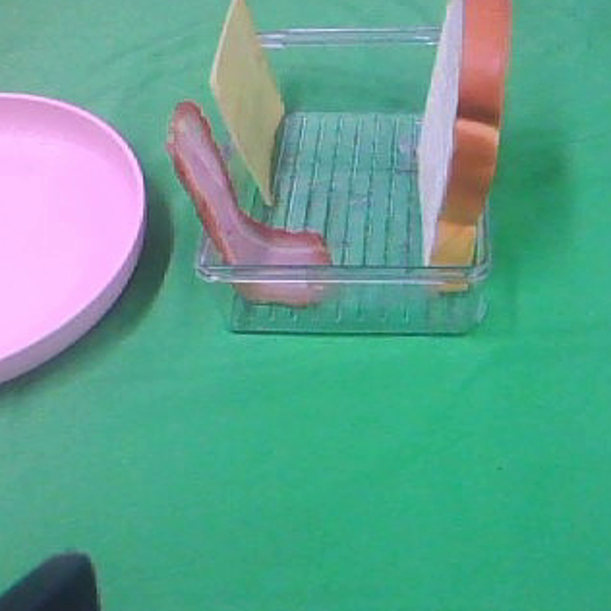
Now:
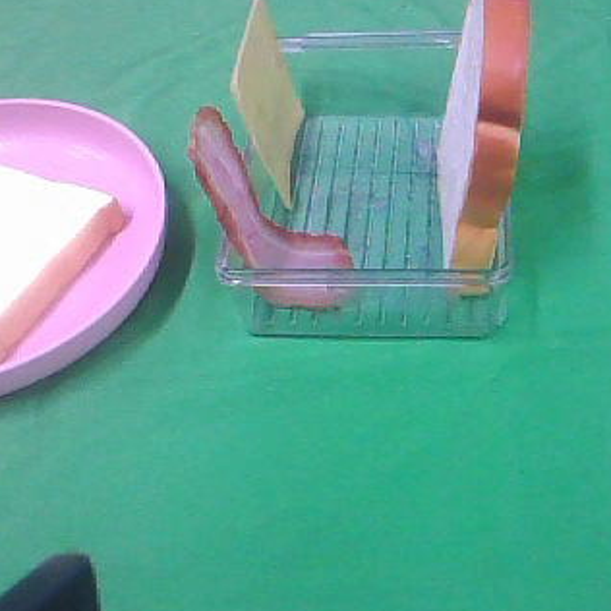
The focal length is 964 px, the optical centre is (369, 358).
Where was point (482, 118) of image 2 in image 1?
[461, 116]
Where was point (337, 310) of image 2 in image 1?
[316, 306]
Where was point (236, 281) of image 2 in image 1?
[215, 277]
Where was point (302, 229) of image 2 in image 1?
[281, 225]
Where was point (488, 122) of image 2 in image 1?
[467, 120]
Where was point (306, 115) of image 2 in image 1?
[286, 111]
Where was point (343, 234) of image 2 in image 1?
[322, 231]
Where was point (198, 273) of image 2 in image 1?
[176, 270]
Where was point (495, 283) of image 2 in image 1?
[475, 280]
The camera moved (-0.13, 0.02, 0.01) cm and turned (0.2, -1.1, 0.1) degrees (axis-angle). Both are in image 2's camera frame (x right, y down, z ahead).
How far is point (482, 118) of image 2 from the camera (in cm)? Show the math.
Same point in image 1: (461, 116)
Lens distortion: small
Without the rotation = (461, 116) rotated by (-0.2, 1.1, -0.1) degrees = (479, 119)
Disparity in x = 479 - 482 = -3 px, too small to triangulate
Depth by eye ≈ 40.0 cm
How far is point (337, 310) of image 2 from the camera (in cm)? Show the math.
Same point in image 1: (316, 306)
Lens distortion: small
Without the rotation = (316, 306) rotated by (-0.2, 1.1, -0.1) degrees = (334, 309)
Disparity in x = 334 - 337 = -3 px, too small to triangulate
Depth by eye ≈ 46.2 cm
